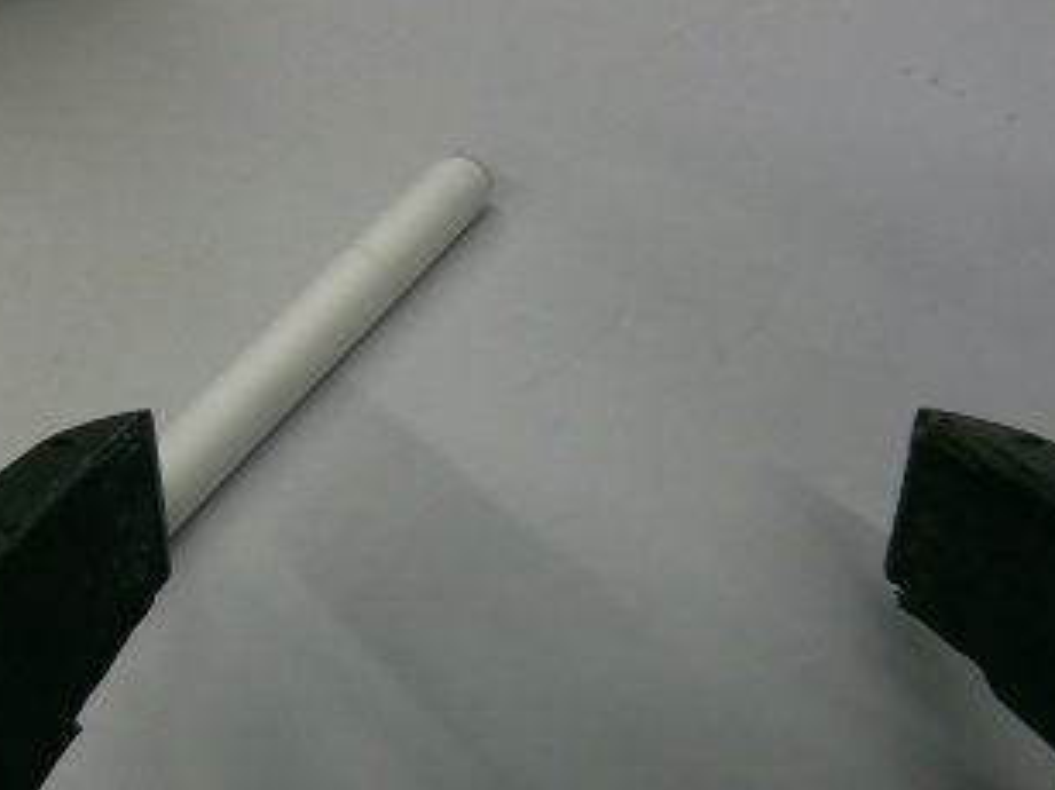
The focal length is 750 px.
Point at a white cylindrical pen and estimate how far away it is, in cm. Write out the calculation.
Location: (321, 331)
Opposite edges: (287, 312), (339, 362)
Size in the image = sqrt((339 - 287)^2 + (362 - 312)^2) = 72 px
Real size: about 1.3 cm
Depth = focal length * real size / size in the image = 750 * 1.3 / 72 = 13.5 cm
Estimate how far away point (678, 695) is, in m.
0.101
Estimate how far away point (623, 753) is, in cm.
9.9
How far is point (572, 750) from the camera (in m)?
0.100
